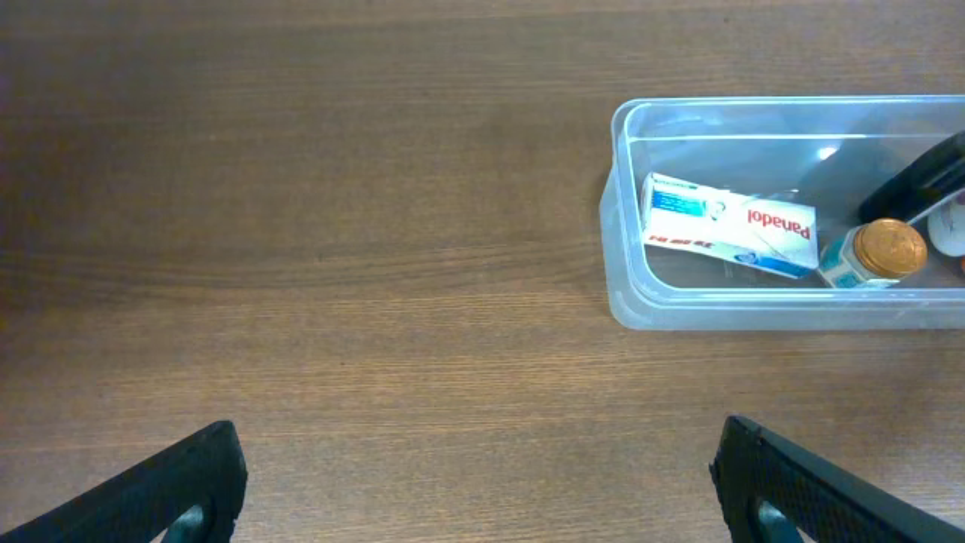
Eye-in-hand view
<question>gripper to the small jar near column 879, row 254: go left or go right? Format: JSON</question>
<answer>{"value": "right"}</answer>
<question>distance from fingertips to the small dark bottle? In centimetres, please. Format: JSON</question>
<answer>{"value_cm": 38.6}</answer>
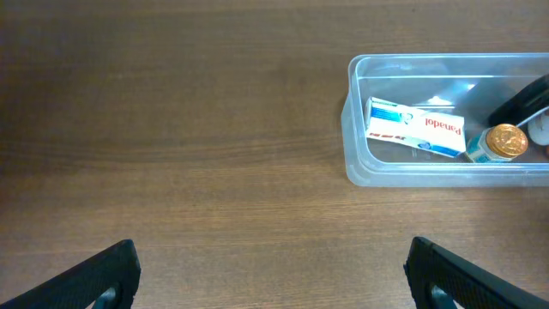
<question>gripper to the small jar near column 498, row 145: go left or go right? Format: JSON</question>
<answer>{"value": "right"}</answer>
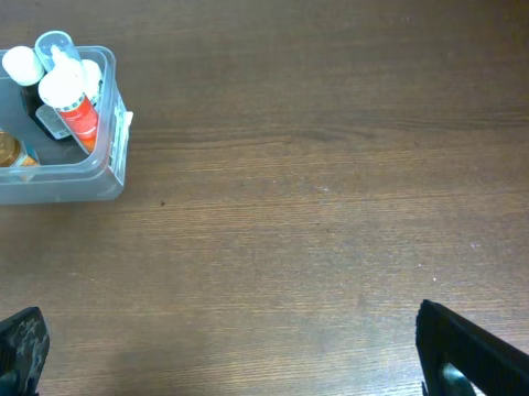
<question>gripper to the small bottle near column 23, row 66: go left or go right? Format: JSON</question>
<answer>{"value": "left"}</answer>
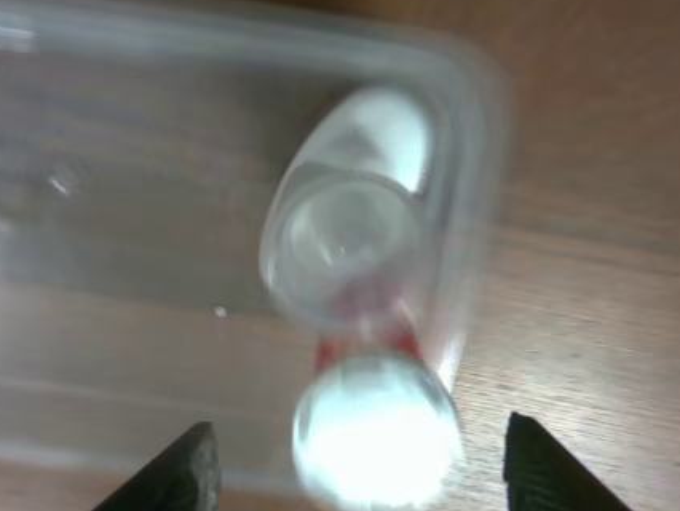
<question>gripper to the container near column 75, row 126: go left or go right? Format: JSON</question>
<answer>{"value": "left"}</answer>
